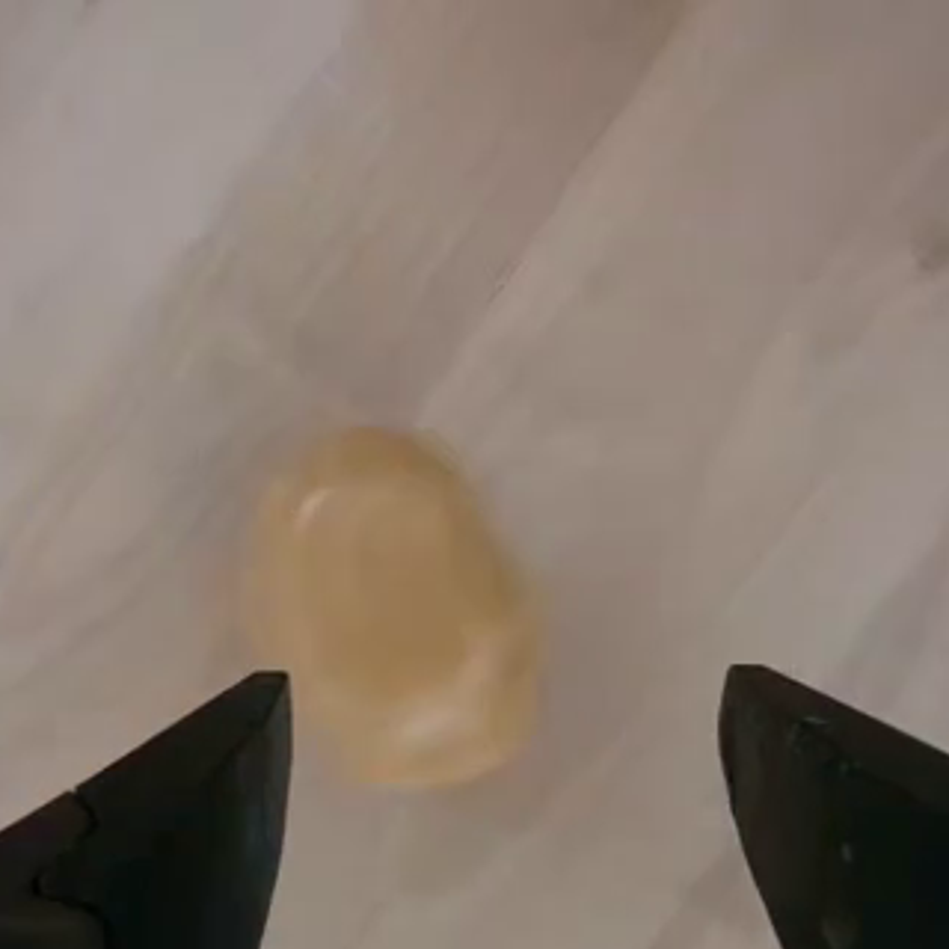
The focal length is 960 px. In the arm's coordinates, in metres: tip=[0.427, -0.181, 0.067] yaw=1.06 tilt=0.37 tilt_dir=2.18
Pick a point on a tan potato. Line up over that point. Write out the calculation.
Tan potato: at (389, 606)
Where the gripper would land: (430, 671)
Offset right in the picture ≈ -0.006 m
Offset up in the picture ≈ 0.009 m
Picture right, in the arm's axes = (cos(yaw), sin(yaw)) = (cos(1.06), sin(1.06)) = (0.489, 0.872)
Picture up, in the arm's axes = (-sin(yaw), cos(yaw)) = (-0.872, 0.489)
Move = offset right · picture right + offset up · picture up = -0.006 · (0.489, 0.872) + 0.009 · (-0.872, 0.489) = (-0.011, -0.001) m
Goal = tip + move = (0.427, -0.181) + (-0.011, -0.001) = (0.416, -0.182) m
Distance to move = √((-0.011)² + (-0.001)²) = 0.011 m
Lined up before moving (within 0.02 m)? 0.011 < 0.02, so yes
